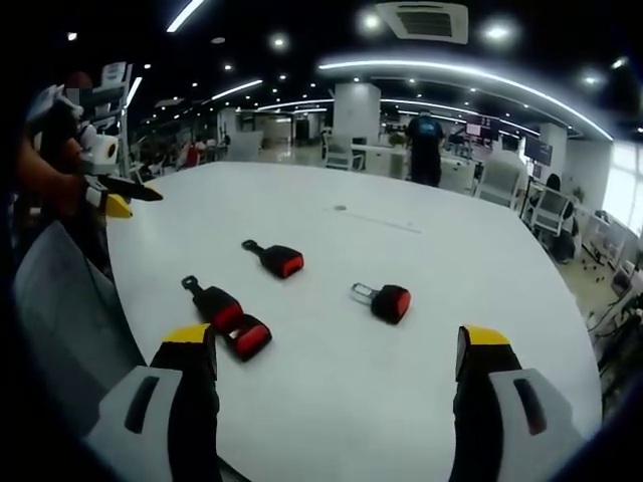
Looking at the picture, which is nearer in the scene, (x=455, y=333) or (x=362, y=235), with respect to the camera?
(x=455, y=333)

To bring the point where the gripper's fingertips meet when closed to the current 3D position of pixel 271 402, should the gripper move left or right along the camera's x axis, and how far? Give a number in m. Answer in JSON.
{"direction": "left", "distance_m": 0.062}

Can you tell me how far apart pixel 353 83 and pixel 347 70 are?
0.392m

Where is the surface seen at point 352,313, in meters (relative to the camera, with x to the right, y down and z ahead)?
(0.033, 0.107, 0.285)

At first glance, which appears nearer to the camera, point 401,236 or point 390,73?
point 401,236

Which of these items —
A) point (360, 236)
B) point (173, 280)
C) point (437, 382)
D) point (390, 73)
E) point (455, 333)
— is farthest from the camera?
point (390, 73)

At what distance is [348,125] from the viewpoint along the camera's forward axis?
4815 millimetres

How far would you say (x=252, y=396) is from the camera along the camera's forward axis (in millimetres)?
167

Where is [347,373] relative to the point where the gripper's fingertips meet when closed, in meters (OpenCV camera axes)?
(0.017, 0.088, 0.076)

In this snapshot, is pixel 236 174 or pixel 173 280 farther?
pixel 236 174

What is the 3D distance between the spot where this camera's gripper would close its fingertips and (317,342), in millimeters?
134

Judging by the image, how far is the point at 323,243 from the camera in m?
0.462

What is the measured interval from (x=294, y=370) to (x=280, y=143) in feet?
21.583

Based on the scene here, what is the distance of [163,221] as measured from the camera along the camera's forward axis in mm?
565

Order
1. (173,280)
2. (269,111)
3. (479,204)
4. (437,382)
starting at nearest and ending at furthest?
1. (437,382)
2. (173,280)
3. (479,204)
4. (269,111)

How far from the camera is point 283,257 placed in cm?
35.3

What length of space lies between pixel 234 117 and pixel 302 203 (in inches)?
262.50

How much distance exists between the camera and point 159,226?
1.736 ft

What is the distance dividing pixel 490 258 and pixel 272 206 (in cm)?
65.3

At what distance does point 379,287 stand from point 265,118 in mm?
7074

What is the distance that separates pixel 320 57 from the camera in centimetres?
354.1

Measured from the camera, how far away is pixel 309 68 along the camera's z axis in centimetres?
404.7

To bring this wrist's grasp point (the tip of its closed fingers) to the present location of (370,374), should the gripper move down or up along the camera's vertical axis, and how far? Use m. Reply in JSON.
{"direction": "down", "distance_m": 0.090}

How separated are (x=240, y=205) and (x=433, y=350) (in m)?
0.687

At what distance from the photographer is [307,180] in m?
1.030

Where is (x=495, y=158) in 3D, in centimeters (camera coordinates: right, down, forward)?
(159.8, -76.3, 146.3)

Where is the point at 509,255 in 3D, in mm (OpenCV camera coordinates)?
(493, 48, 422)
